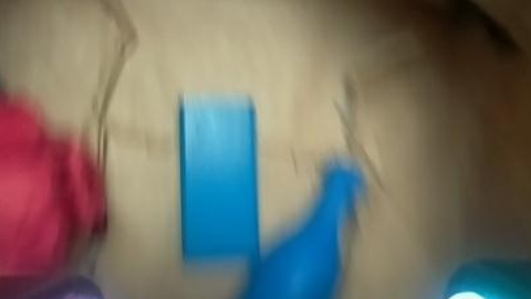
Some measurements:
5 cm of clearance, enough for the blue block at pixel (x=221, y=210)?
yes

